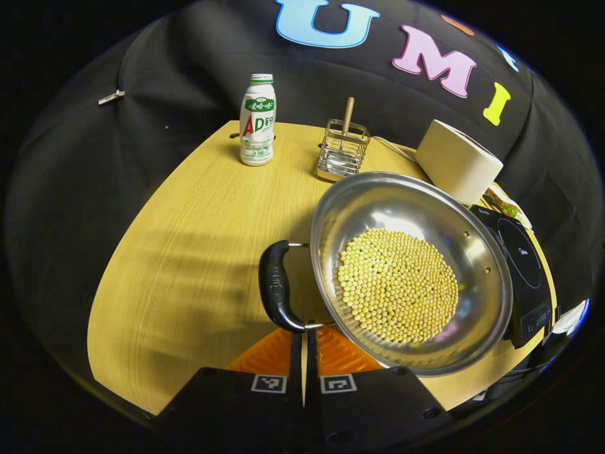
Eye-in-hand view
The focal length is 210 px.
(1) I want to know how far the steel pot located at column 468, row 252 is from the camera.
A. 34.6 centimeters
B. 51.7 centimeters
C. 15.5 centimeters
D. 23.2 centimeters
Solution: D
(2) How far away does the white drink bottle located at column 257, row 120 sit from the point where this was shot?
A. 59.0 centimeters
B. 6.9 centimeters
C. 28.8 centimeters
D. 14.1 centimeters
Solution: C
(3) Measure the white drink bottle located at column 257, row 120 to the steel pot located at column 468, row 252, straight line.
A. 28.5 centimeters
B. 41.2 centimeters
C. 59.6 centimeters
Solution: B
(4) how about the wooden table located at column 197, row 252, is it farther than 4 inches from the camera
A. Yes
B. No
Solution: A
